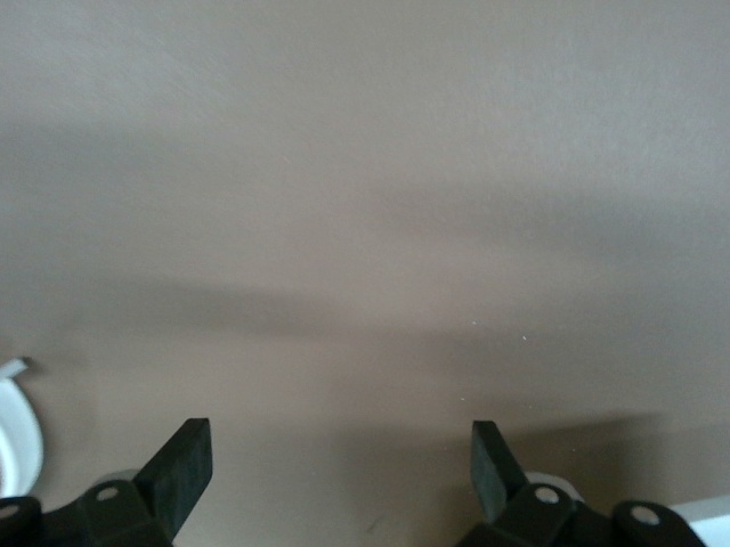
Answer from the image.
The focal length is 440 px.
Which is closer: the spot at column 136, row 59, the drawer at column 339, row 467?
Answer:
spot at column 136, row 59
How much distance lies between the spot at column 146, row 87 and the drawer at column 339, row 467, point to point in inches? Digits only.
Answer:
10.7
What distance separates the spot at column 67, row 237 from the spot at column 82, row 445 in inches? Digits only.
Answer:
5.9
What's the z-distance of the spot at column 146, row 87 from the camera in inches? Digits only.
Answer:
9.3
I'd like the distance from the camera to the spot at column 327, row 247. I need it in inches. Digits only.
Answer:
10.5
